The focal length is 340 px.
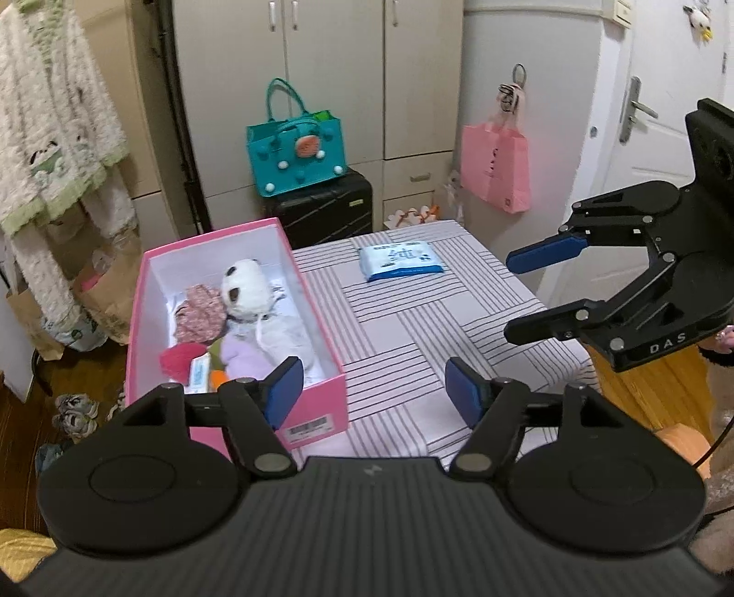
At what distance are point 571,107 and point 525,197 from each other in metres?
0.359

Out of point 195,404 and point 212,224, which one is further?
point 212,224

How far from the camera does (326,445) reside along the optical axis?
1.080ft

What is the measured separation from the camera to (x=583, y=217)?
204 millimetres

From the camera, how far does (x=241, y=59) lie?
33.49 inches

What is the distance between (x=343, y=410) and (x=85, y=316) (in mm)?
1157

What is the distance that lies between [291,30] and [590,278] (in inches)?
55.52

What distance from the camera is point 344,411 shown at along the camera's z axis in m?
0.309

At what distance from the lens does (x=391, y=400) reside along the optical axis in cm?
37.5

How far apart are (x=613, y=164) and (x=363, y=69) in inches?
35.29

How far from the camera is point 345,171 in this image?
1.076 metres

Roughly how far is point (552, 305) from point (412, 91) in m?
0.992

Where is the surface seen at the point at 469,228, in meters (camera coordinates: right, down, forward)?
(0.443, -0.244, 1.466)

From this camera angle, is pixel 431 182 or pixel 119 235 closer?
pixel 119 235

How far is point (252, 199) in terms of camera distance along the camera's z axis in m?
1.169

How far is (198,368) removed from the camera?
0.346 metres

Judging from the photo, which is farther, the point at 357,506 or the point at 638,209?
the point at 638,209

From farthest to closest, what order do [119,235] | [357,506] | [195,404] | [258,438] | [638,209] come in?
1. [119,235]
2. [638,209]
3. [195,404]
4. [258,438]
5. [357,506]

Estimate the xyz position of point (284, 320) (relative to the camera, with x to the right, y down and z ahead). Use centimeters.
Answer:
(-9.9, 4.3, 38.7)

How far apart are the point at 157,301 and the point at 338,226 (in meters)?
0.771

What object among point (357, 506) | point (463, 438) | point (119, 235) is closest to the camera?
point (357, 506)

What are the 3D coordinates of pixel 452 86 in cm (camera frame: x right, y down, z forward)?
(33.3, -79.9, 119.5)

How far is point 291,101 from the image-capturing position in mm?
1012
